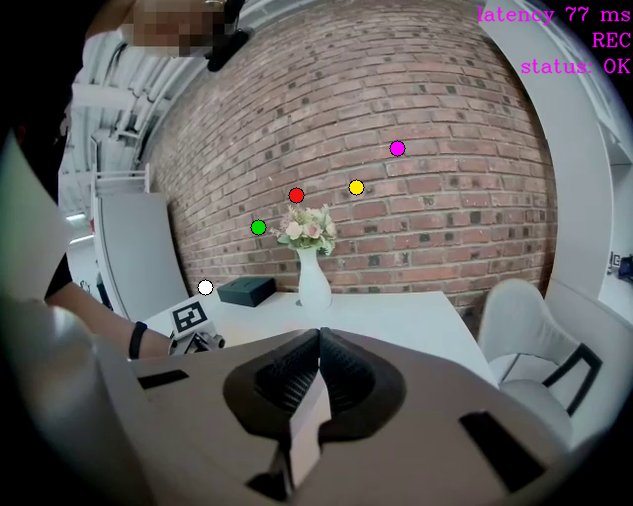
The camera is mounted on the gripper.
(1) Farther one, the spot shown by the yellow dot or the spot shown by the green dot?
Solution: the spot shown by the green dot
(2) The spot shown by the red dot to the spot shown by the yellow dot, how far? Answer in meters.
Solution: around 0.228 m
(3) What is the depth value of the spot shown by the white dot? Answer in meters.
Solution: around 0.962 m
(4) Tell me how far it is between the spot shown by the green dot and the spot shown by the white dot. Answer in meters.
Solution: around 0.755 m
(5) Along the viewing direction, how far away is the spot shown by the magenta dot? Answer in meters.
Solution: around 0.397 m
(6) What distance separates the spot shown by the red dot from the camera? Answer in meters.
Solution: around 0.551 m
